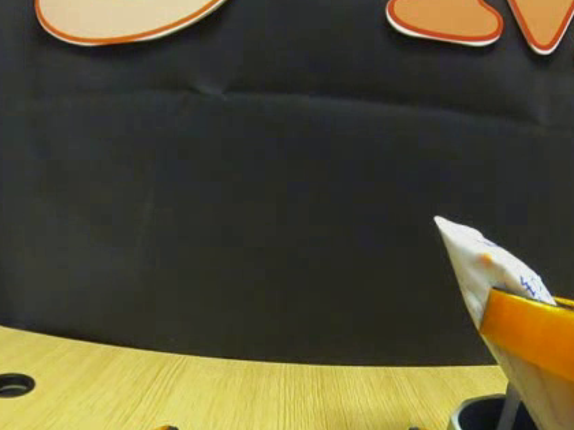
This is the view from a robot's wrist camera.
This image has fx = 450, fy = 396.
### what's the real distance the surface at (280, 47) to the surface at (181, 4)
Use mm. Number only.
51

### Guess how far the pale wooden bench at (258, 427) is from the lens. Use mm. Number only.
151

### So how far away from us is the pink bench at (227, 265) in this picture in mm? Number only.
No pink bench in this image.

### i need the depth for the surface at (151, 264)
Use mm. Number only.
202

